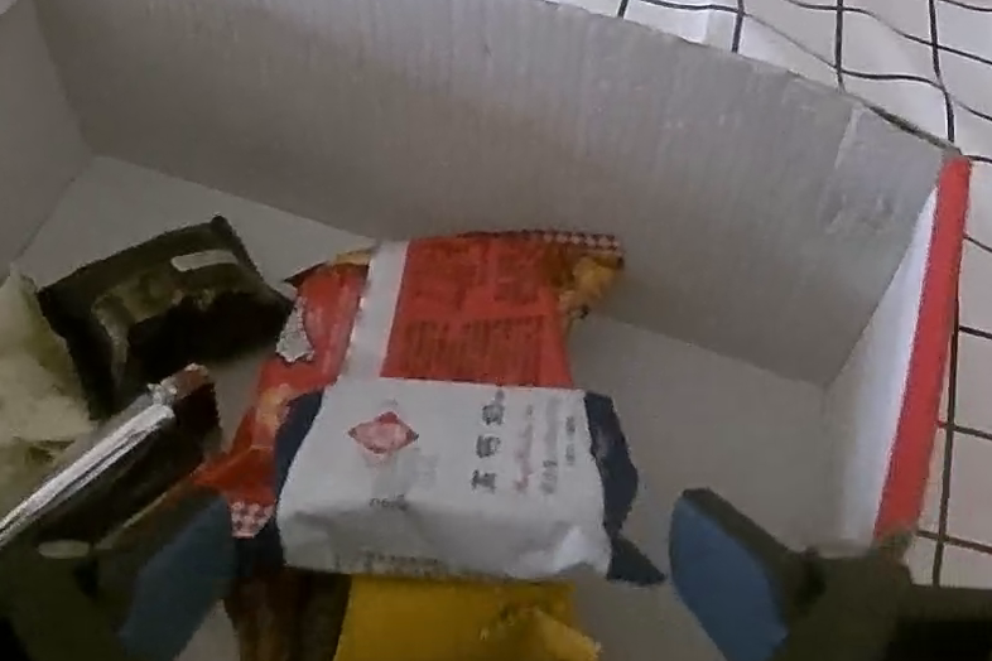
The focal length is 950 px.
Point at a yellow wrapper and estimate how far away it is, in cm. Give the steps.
Location: (408, 627)
Edge pixels: (342, 626), (577, 626)
Size in pixels = 577 - 342 = 235 px
Real size ≈ 4.4 cm
Distance = focal length · real size / size in pixels = 950 · 4.4 / 235 = 17.8 cm
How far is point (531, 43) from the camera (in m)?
0.21
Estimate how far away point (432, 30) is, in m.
0.23
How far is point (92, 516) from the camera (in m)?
0.21
